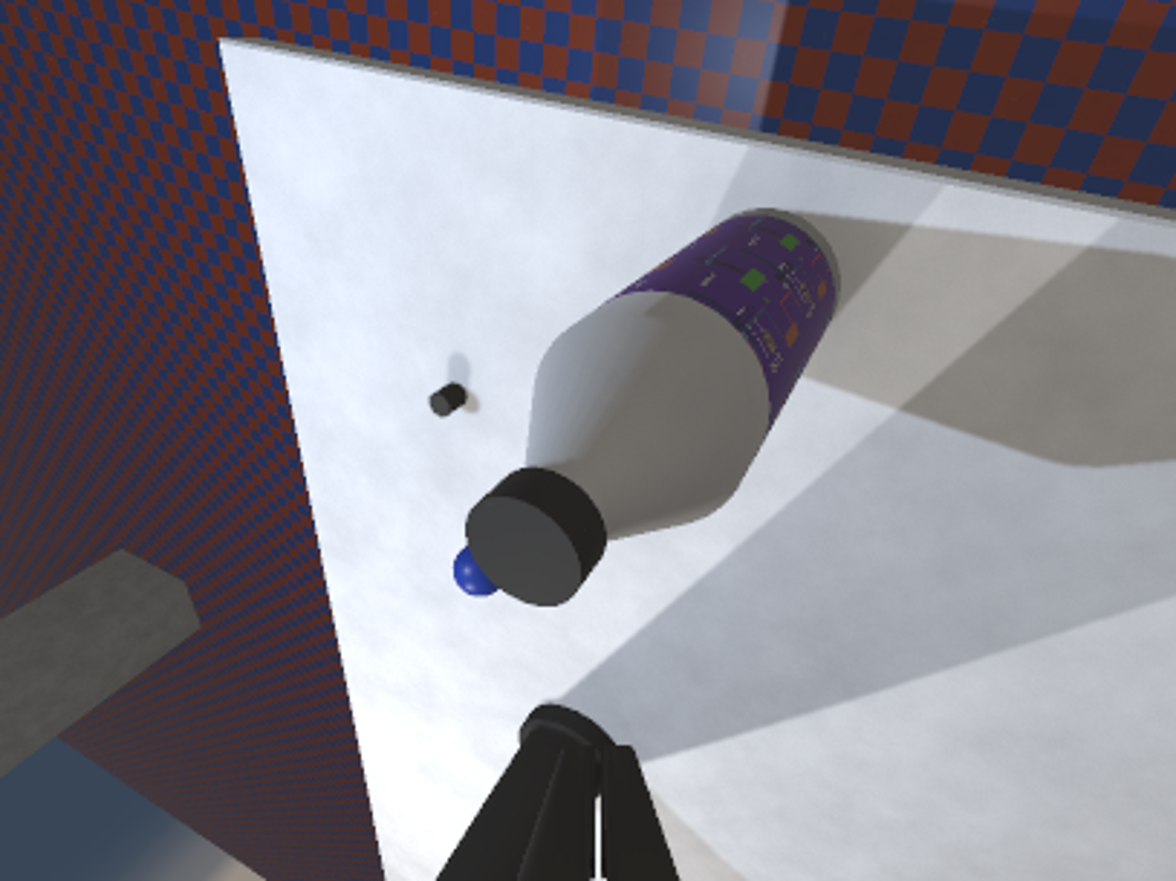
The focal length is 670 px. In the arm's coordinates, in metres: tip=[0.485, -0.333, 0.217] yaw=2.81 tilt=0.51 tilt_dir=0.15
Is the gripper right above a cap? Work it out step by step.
Cap: pixel (449, 400)
Going straight down, the gripper lands at: (836, 316)
Gap right in the picture: about -0.211 m
Gap up in the picture: about -0.081 m
Picture right, in the arm's axes = (cos(yaw), sin(yaw)) = (cos(2.81), sin(2.81)) = (-0.946, 0.326)
Picture up, in the arm's axes = (-sin(yaw), cos(yaw)) = (-0.326, -0.946)
Move = gap right * picture right + gap up * picture up = -0.211 * (-0.946, 0.326) + (-0.081) * (-0.326, -0.946) = (0.226, 0.008) m
Goal = tip + move = (0.485, -0.333) + (0.226, 0.008) = (0.711, -0.325) m
Distance to move = sqrt(0.226^2 + 0.008^2) = 0.226 m
Lined up (within 0.02 m)? 0.226 >= 0.02, so no
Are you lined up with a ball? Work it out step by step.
Ball: pixel (472, 576)
Going straight down, the gripper lands at: (836, 316)
Gap right in the picture: about -0.196 m
Gap up in the picture: about -0.201 m
Picture right, in the arm's axes = (cos(yaw), sin(yaw)) = (cos(2.81), sin(2.81)) = (-0.946, 0.326)
Picture up, in the arm's axes = (-sin(yaw), cos(yaw)) = (-0.326, -0.946)
Move = gap right * picture right + gap up * picture up = -0.196 * (-0.946, 0.326) + (-0.201) * (-0.326, -0.946) = (0.251, 0.126) m
Goal = tip + move = (0.485, -0.333) + (0.251, 0.126) = (0.736, -0.207) m
Distance to move = sqrt(0.251^2 + 0.126^2) = 0.281 m
Lined up (within 0.02 m)? 0.281 >= 0.02, so no
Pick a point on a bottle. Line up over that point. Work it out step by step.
Bottle: pixel (657, 402)
Going straight down, the gripper lands at: (836, 316)
Gap right in the picture: about -0.021 m
Gap up in the picture: about 0.029 m (measured in the arm's xy plane; from this camera angle, the point appears below the landing spot)
Picture right, in the arm's axes = (cos(yaw), sin(yaw)) = (cos(2.81), sin(2.81)) = (-0.946, 0.326)
Picture up, in the arm's axes = (-sin(yaw), cos(yaw)) = (-0.326, -0.946)
Move = gap right * picture right + gap up * picture up = -0.021 * (-0.946, 0.326) + 0.029 * (-0.326, -0.946) = (0.010, -0.034) m
Goal = tip + move = (0.485, -0.333) + (0.010, -0.034) = (0.495, -0.367) m
Distance to move = sqrt(0.010^2 + (-0.034)^2) = 0.035 m
Lined up before the move (within 0.02 m)? 0.035 >= 0.02, so no
